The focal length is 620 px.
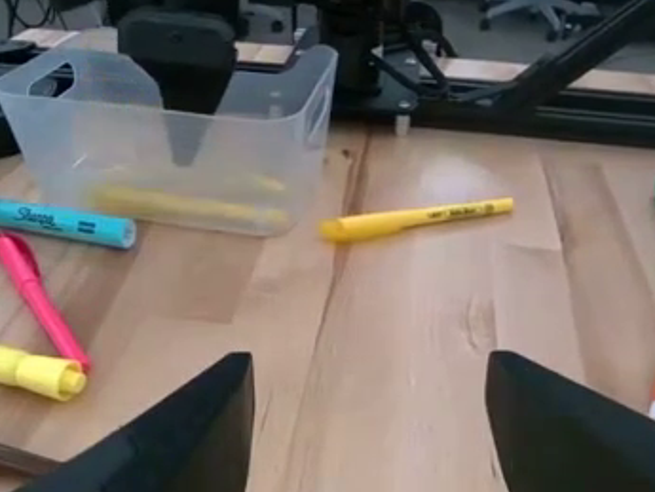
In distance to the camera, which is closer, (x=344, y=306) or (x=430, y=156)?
(x=344, y=306)

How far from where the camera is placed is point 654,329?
329mm

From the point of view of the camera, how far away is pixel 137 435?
7.2 centimetres

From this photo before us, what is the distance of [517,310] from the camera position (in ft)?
1.11

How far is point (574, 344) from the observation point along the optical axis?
31.7 cm

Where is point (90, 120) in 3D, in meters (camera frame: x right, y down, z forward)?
(-0.140, -0.074, 0.364)

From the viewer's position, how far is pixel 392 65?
0.55m

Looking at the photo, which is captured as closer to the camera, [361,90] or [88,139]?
[88,139]

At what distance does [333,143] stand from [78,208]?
0.20 meters

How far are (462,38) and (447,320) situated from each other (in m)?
3.34

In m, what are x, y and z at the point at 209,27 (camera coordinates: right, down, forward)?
(-0.057, -0.105, 0.301)

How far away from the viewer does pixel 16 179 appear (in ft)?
1.45

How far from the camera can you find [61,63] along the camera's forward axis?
0.43 metres

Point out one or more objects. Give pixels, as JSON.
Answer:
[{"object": "clear bin", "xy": [183, 130]}]

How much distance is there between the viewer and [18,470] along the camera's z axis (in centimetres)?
23.8

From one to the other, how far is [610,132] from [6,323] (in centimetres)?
46.1

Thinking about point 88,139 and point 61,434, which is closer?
point 61,434

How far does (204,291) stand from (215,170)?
0.07 m
